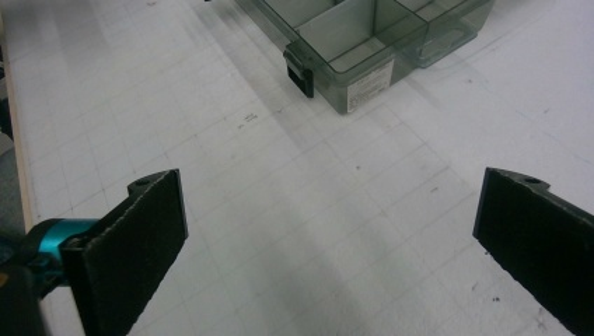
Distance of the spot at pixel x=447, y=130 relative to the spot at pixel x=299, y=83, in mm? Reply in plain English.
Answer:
approx 100 mm
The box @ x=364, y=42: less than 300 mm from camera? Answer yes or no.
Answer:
yes
